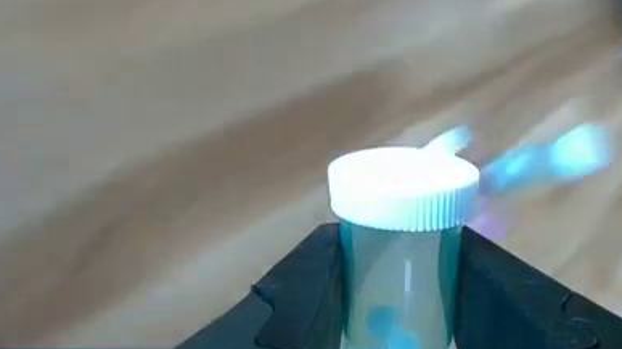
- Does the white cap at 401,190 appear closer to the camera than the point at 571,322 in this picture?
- nope
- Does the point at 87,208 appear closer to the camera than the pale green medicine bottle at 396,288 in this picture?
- nope
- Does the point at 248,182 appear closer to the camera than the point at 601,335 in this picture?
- nope
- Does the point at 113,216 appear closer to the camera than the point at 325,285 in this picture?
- nope
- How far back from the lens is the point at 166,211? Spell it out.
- eight inches
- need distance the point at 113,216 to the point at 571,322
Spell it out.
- seven inches
